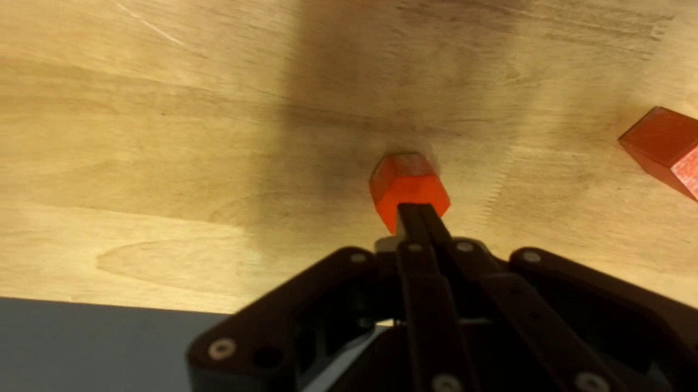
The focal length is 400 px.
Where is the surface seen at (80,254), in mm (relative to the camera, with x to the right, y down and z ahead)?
(-157, 32, 232)

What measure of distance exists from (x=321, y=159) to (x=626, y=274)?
0.233 metres

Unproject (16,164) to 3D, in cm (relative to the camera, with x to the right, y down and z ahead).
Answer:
(-17.0, -1.7, 20.3)

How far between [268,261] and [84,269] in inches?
4.21

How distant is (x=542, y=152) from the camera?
22.8 centimetres

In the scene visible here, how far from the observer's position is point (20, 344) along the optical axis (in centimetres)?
26.1

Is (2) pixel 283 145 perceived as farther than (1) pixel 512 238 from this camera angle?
No

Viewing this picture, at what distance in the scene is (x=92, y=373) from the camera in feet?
0.916

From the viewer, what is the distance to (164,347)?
0.274m

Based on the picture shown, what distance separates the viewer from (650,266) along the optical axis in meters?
0.281

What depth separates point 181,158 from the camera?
0.687 feet

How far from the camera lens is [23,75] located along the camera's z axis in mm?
184

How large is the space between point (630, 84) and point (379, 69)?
5.32 inches

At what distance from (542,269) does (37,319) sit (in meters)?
0.292

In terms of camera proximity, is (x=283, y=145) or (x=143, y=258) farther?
(x=143, y=258)

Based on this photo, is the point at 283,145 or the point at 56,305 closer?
the point at 283,145

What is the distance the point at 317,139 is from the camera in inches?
8.31
